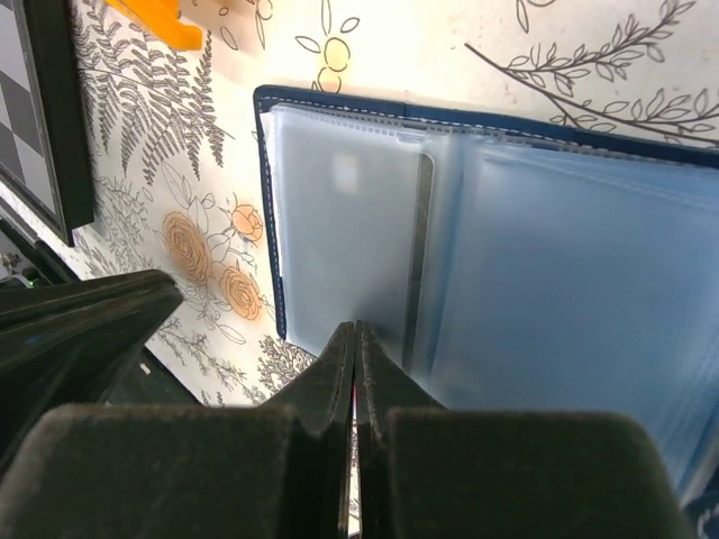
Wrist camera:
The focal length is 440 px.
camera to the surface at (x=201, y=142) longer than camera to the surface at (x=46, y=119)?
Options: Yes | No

No

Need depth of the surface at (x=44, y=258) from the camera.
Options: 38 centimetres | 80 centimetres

38 centimetres

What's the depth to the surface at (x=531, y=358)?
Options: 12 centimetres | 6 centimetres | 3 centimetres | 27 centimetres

12 centimetres

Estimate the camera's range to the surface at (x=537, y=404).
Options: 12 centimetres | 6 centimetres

12 centimetres

